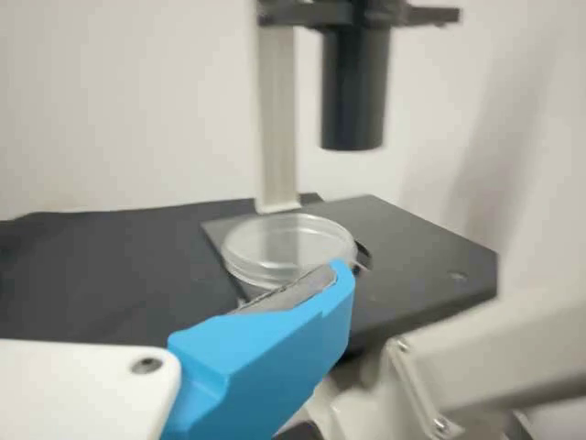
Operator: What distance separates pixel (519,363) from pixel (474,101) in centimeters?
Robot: about 28.0 centimetres
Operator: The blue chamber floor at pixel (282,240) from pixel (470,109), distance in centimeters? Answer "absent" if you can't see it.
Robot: absent
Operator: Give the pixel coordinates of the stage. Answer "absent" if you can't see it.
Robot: (412,262)
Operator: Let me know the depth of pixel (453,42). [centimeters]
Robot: about 38.6 centimetres
